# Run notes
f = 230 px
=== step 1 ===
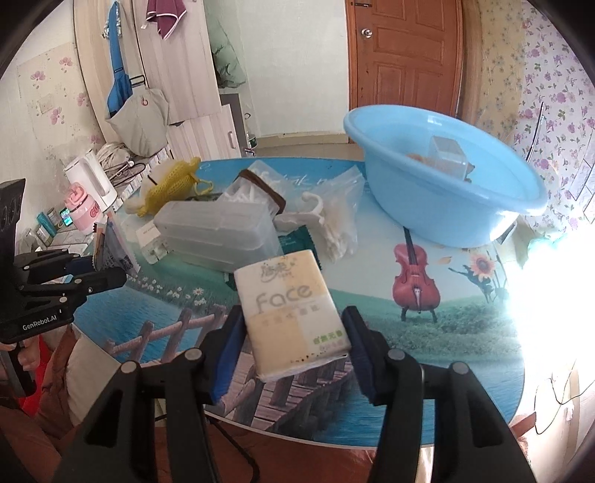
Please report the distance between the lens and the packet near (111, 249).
Roughly 14.6 centimeters.
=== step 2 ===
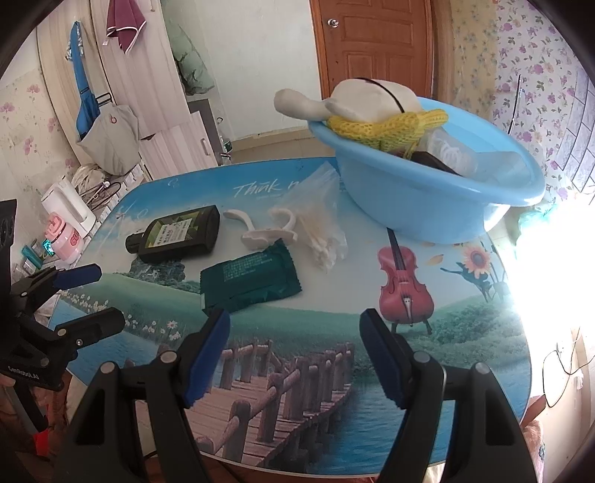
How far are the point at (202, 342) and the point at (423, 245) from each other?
Roughly 19.5 centimeters.
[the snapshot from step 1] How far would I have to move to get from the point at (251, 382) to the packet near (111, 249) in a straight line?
Roughly 15.5 centimeters.
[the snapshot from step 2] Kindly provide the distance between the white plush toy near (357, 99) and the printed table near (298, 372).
Roughly 18.4 centimeters.
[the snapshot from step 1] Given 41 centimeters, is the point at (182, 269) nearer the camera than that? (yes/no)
Yes.
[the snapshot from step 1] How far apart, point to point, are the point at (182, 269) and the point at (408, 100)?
Roughly 177.0 centimeters.
